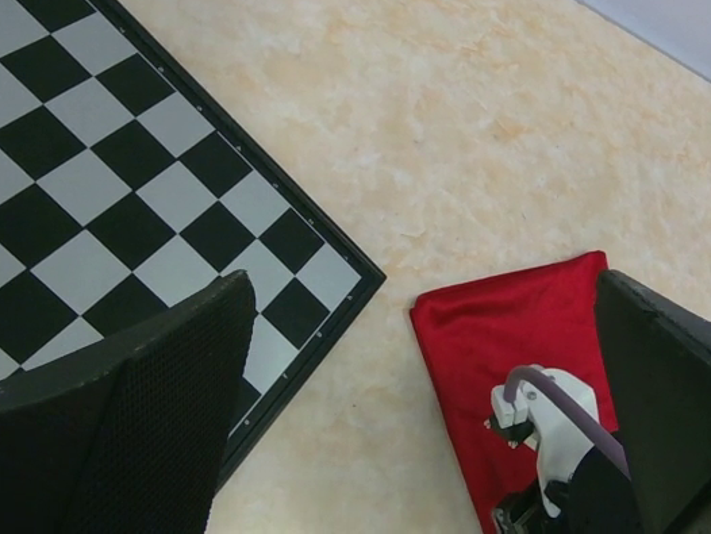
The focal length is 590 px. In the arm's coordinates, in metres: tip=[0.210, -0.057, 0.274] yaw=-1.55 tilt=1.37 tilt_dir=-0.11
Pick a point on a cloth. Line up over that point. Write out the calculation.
Cloth: at (496, 323)
Spot straight below the gripper: (188, 407)
Offset right in the picture ≈ 0.238 m
Offset up in the picture ≈ 0.086 m
Picture right, in the arm's axes = (cos(yaw), sin(yaw)) = (cos(-1.55), sin(-1.55)) = (0.021, -1.000)
Picture up, in the arm's axes = (-sin(yaw), cos(yaw)) = (1.000, 0.021)
Move = offset right × picture right + offset up × picture up = 0.238 × (0.021, -1.000) + 0.086 × (1.000, 0.021) = (0.091, -0.236) m
Goal = tip + move = (0.210, -0.057) + (0.091, -0.236) = (0.301, -0.293) m
Distance to move = √(0.091² + (-0.236)²) = 0.253 m
Lined up before the move (within 0.02 m)? 0.253 ≥ 0.02, so no
